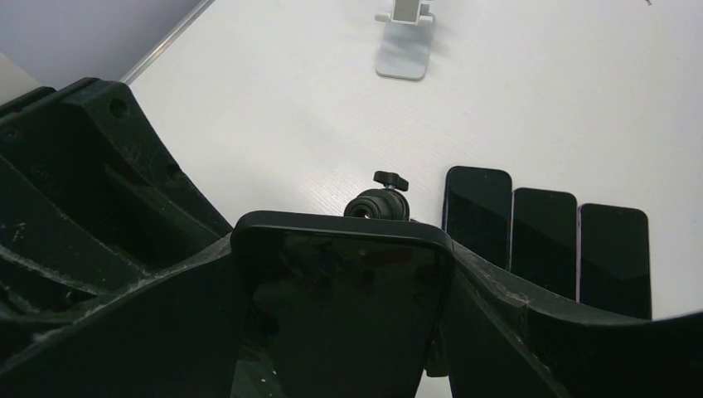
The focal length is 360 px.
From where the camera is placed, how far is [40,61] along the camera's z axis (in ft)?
1.570

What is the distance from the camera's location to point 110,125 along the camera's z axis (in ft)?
0.436

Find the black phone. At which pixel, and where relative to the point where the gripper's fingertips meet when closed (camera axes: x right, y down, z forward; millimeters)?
(344, 307), offset (1, 18, -30)

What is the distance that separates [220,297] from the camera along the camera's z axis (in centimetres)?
10.5

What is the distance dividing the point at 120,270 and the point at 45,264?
21 mm

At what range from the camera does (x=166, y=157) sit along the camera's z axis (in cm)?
15.1

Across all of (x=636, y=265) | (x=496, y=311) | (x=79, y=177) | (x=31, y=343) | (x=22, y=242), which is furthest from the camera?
(x=636, y=265)

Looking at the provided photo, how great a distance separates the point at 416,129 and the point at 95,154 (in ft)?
1.237

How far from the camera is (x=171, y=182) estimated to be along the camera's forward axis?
15.0 cm

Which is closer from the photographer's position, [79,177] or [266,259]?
[266,259]

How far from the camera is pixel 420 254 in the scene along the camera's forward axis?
102 mm

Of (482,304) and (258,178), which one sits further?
(258,178)

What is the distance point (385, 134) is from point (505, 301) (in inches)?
15.61

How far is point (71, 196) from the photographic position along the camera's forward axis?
13.6 centimetres

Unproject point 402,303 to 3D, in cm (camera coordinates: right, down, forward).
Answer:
(1.7, 3.4, 11.4)

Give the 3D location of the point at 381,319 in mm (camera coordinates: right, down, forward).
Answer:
(11, 41, 120)

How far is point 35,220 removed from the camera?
0.365 feet

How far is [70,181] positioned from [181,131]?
39.7cm
